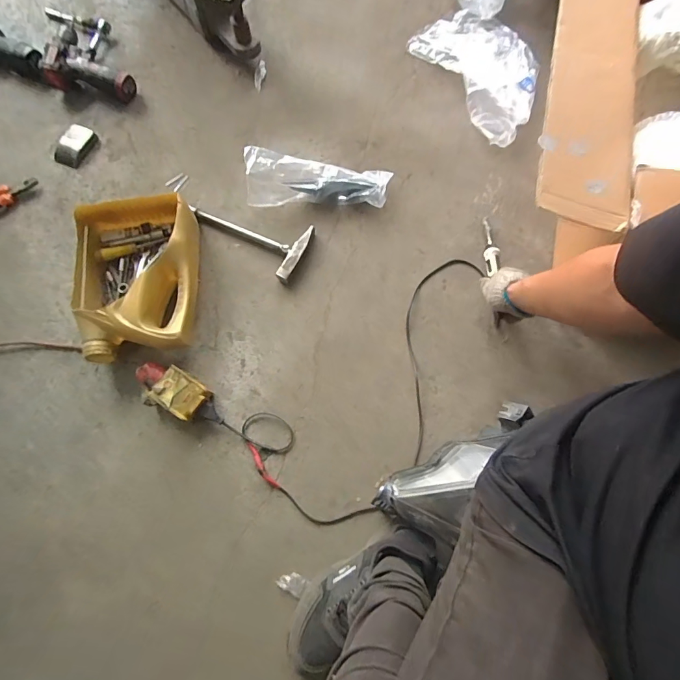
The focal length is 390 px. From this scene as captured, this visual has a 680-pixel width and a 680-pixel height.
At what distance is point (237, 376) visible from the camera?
27.94 inches

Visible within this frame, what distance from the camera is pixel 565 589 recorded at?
276mm

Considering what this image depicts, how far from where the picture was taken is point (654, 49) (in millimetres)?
674

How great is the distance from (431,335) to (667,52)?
63.1 cm

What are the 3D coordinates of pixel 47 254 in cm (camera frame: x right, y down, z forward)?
(-59.2, -17.3, 79.3)

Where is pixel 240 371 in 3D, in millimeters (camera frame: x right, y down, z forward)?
(-180, 57, 713)

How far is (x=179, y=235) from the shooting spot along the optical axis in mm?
697

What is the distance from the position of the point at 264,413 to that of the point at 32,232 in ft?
2.033

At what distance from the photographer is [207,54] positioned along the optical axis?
0.932 m

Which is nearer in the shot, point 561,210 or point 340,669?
point 340,669

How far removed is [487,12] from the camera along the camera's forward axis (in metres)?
0.949

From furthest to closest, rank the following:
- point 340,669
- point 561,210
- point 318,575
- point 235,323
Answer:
point 235,323, point 318,575, point 561,210, point 340,669

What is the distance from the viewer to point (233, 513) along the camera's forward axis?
64.4 centimetres

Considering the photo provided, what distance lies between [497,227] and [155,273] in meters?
0.658

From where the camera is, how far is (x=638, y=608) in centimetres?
25.5

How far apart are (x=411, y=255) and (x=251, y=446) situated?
469 millimetres

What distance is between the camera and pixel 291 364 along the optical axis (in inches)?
28.14

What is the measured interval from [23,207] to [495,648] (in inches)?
41.82

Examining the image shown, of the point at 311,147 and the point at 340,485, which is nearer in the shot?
the point at 340,485

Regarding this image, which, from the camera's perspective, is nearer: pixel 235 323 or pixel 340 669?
pixel 340 669

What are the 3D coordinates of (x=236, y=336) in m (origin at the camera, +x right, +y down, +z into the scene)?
(-0.193, -0.007, 0.734)

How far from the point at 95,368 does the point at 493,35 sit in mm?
1125

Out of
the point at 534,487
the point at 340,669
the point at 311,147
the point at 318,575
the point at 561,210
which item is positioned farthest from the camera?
the point at 311,147
